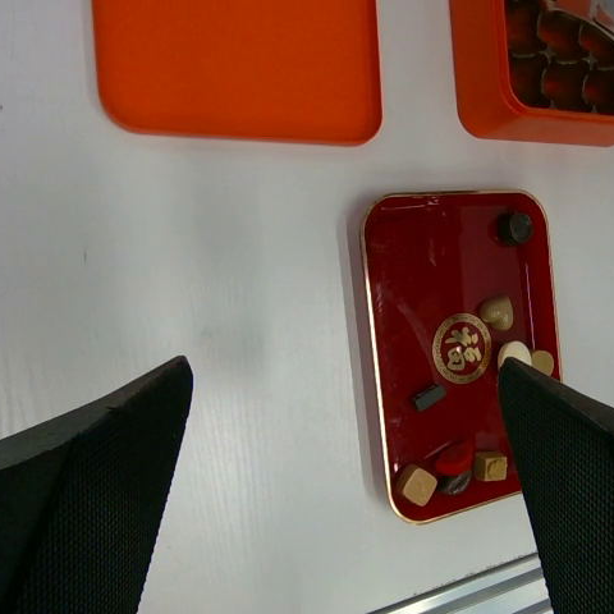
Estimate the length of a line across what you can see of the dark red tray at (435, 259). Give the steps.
True span ≈ 23.9 cm
Opposite edges: (450, 194), (481, 504)
Apparent span = √((481 - 450)² + (504 - 194)²) = 312 px
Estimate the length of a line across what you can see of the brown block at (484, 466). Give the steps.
True span ≈ 2.7 cm
Opposite edges: (473, 466), (507, 466)
Apparent span = 507 - 473 = 34 px
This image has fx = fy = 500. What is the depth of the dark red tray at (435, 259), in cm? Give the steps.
Depth = focal length × true span / apparent span = 500 × 23.9 / 312 = 38.3 cm
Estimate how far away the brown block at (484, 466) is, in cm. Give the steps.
Depth = focal length × true span / apparent span = 500 × 2.7 / 34 = 39.7 cm
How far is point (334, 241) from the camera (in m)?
0.357
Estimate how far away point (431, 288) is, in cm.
38.5
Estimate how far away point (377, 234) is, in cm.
36.7
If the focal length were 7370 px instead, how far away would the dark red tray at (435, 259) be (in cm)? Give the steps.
Depth = focal length × true span / apparent span = 7370 × 23.9 / 312 = 564.6 cm
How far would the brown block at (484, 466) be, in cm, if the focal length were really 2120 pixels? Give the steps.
Depth = focal length × true span / apparent span = 2120 × 2.7 / 34 = 168.4 cm
